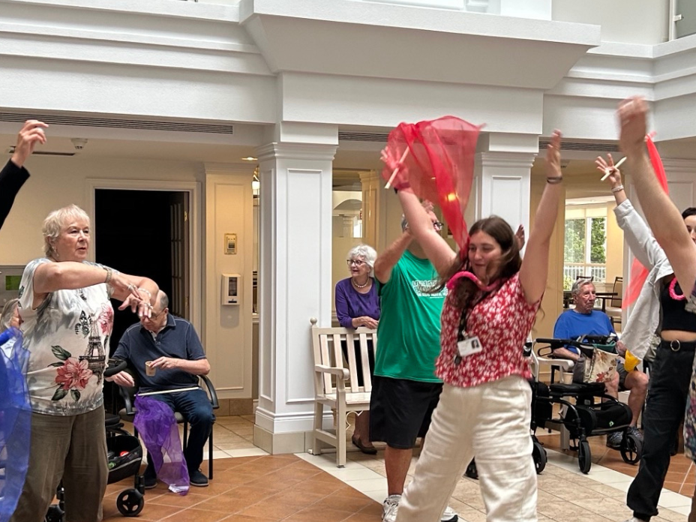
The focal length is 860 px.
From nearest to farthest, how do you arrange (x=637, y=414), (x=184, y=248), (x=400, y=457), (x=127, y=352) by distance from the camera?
(x=400, y=457) < (x=127, y=352) < (x=637, y=414) < (x=184, y=248)

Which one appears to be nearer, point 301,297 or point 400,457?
point 400,457

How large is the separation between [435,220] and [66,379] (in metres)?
1.64

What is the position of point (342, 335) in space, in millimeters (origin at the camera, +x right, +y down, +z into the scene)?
(-46, 554, 6405)

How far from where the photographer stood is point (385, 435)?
4.59 metres

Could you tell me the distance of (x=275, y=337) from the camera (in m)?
6.24

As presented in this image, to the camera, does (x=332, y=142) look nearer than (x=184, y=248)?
Yes

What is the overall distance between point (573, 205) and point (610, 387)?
1447 cm

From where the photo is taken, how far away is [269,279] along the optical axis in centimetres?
633

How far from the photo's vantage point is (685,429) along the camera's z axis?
2363 millimetres

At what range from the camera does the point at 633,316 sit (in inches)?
168

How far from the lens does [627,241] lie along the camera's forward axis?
4221 mm

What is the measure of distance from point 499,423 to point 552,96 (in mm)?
4557

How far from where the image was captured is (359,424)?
6.36m

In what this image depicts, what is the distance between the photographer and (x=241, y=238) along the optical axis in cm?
813

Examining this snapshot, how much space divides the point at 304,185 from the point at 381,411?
218cm

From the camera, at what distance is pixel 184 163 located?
26.3 feet

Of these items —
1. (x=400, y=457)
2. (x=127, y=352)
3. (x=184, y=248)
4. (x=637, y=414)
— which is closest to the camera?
(x=400, y=457)

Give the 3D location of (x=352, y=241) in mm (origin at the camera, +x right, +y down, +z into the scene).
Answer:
(44, -233, 10533)

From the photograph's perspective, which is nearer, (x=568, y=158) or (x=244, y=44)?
(x=244, y=44)

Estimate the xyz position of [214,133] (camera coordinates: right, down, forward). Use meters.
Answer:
(-0.98, -0.94, 6.24)

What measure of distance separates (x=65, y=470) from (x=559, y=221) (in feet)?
23.6

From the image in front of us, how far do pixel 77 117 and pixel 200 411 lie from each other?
2.17m
